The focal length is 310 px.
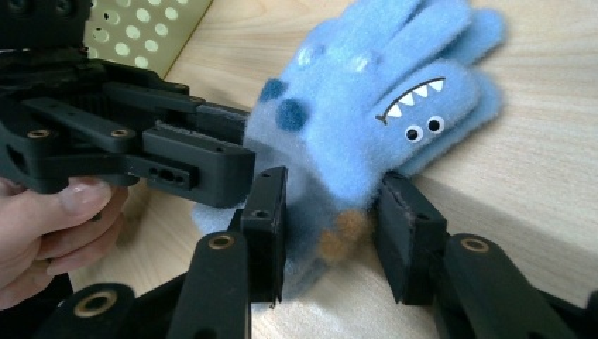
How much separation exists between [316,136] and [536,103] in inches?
2.76

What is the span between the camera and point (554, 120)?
0.091 meters

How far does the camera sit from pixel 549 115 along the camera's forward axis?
0.303ft

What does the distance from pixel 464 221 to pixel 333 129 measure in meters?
0.050

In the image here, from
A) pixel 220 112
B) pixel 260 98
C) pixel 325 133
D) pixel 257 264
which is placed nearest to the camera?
pixel 257 264

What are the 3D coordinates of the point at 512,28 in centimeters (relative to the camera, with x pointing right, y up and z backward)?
(7.6, 4.9, -10.7)

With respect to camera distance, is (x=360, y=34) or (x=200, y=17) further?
(x=200, y=17)

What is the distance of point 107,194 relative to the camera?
131mm

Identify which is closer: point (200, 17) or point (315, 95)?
point (315, 95)

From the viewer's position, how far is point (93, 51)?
216mm

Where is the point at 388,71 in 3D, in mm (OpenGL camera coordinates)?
(27, 29, -92)

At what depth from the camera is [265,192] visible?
0.266 feet

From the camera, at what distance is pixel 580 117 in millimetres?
88

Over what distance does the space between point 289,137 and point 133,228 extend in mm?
156

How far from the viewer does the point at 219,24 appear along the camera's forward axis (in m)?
0.240

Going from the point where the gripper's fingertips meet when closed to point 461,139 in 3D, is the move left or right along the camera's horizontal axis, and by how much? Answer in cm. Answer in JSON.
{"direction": "right", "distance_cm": 4.5}

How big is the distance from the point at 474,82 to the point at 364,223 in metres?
0.049

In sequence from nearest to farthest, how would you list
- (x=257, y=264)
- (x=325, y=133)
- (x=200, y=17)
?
(x=257, y=264) → (x=325, y=133) → (x=200, y=17)

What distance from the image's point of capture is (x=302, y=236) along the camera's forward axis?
0.298 feet

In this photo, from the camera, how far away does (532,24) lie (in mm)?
105

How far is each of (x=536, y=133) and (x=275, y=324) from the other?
4.41 inches

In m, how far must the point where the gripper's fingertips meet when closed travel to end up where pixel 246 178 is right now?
0.029

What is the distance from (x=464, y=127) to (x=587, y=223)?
0.039 meters

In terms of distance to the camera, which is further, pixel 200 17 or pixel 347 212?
pixel 200 17

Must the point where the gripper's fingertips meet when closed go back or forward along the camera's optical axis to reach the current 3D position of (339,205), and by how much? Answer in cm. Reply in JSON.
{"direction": "back", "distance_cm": 2.6}

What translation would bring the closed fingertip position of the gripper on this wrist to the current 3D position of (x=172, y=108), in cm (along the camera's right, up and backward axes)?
(-7.0, 3.7, -3.8)

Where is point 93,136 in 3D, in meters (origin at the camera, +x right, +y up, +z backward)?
(-0.072, 0.012, -0.107)
